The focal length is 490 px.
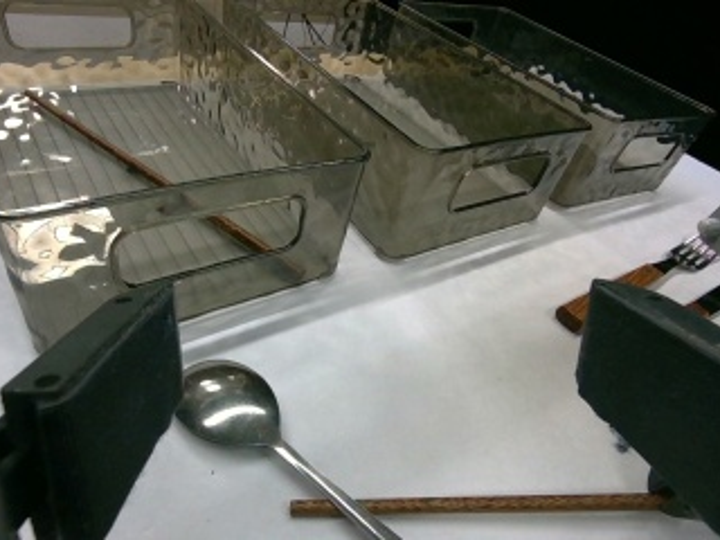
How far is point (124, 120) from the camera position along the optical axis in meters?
0.349

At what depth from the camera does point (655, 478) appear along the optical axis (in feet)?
0.682

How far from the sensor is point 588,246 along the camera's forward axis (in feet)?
1.184

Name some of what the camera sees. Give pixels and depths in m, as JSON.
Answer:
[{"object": "spoon bowl", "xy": [228, 401], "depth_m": 0.201}]

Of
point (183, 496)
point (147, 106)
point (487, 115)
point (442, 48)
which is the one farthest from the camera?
point (442, 48)

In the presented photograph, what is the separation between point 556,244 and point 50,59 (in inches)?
15.44

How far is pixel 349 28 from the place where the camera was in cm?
47.0

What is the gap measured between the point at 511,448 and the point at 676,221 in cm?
31.0

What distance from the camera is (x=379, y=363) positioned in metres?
0.236

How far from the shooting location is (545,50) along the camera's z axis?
53.3 centimetres

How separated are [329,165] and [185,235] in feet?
0.343

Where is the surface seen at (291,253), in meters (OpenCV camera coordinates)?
(-0.034, -0.008, 0.238)

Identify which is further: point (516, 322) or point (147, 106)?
point (147, 106)

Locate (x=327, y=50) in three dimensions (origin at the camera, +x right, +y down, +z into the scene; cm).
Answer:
(-3.2, -21.4, 47.4)

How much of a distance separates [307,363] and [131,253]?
11.1cm

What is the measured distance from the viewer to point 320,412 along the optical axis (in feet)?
0.683

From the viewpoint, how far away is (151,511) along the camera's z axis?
0.164 m

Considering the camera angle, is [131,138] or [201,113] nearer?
[131,138]
